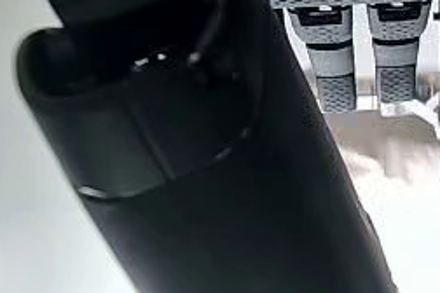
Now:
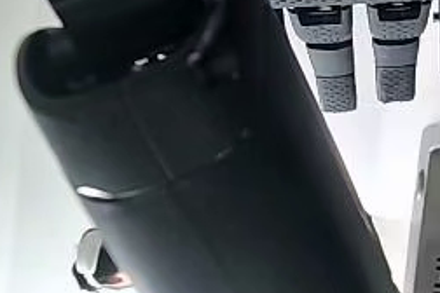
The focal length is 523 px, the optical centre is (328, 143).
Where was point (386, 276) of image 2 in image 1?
on the gripper
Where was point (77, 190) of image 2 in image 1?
on the gripper
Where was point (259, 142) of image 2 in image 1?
on the gripper
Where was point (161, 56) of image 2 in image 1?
on the gripper
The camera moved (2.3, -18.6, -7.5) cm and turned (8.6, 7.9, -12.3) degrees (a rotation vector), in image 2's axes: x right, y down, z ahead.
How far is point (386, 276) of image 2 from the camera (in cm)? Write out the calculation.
Same point in image 1: it moves with the camera, so can't triangulate
Depth: about 7.7 cm
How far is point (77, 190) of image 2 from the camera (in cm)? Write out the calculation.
Same point in image 1: it moves with the camera, so can't triangulate
Depth: about 6.0 cm
